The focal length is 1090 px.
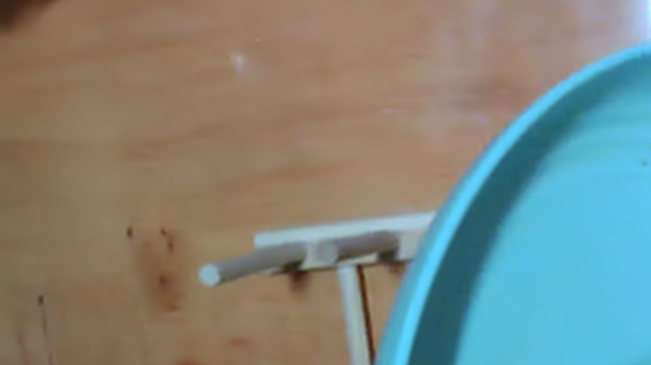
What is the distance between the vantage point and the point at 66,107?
54.7 cm

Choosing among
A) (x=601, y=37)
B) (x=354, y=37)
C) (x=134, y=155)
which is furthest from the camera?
(x=134, y=155)

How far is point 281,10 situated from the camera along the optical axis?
1.668 ft

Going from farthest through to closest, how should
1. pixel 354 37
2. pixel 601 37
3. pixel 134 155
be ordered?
pixel 134 155
pixel 354 37
pixel 601 37

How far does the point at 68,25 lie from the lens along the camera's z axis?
0.55m

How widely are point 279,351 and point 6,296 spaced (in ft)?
0.52

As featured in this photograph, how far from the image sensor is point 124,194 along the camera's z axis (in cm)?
53.9

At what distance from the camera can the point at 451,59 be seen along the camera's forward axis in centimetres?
48.5

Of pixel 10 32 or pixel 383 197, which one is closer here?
pixel 383 197

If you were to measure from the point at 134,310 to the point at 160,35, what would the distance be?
0.14 meters

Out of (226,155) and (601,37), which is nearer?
(601,37)

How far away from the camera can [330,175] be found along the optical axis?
50.5 cm

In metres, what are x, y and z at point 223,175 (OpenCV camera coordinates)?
(-0.048, -0.004, 0.521)

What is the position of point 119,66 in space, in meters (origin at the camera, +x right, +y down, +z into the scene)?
(-0.101, -0.058, 0.536)

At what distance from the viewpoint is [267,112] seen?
0.51m

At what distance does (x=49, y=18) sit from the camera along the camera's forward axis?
0.55 meters

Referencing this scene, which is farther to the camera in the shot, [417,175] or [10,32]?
[10,32]

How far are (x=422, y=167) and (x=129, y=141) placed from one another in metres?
0.15

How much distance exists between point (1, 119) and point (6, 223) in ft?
0.18

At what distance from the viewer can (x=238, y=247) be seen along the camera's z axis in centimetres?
52.0

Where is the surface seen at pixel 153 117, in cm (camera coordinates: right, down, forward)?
(-8.3, -3.2, 53.2)

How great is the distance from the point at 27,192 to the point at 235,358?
0.14 meters

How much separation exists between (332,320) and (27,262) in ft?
0.55
